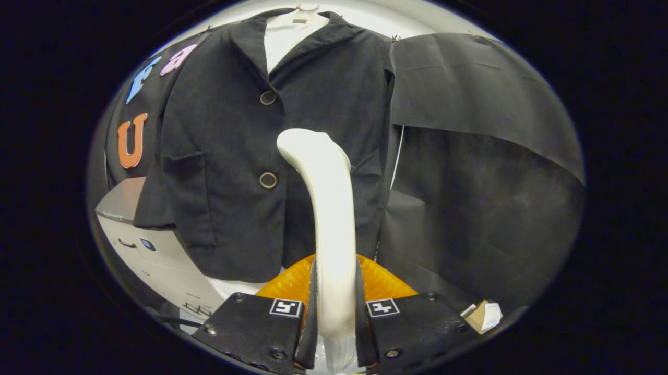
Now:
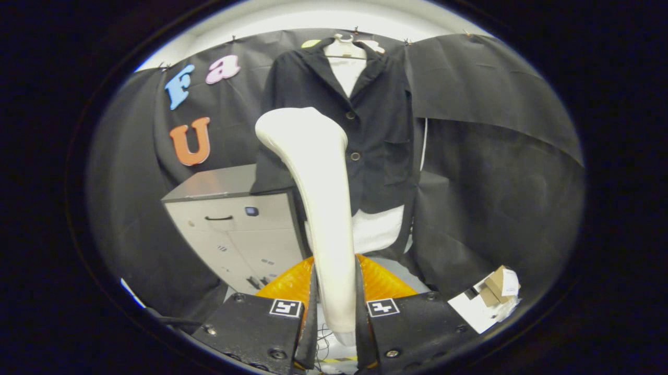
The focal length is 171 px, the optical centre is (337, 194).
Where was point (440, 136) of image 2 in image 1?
[418, 147]
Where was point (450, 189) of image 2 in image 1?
[426, 213]
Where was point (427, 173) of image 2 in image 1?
[398, 193]
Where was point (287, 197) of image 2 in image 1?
[175, 235]
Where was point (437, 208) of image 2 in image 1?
[405, 235]
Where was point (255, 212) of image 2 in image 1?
[151, 247]
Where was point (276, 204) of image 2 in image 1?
[168, 242]
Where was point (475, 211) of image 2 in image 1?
[455, 243]
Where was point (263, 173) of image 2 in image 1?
[145, 196]
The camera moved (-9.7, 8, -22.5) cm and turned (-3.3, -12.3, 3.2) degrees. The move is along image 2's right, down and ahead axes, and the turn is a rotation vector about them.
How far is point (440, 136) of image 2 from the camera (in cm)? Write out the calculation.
Match in image 1: (418, 147)
Lens distortion: too large to triangulate
Depth by eye ~ 85.3 cm
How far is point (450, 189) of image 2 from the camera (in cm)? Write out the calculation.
Match in image 1: (426, 213)
Lens distortion: too large to triangulate
Depth by eye ~ 88.5 cm
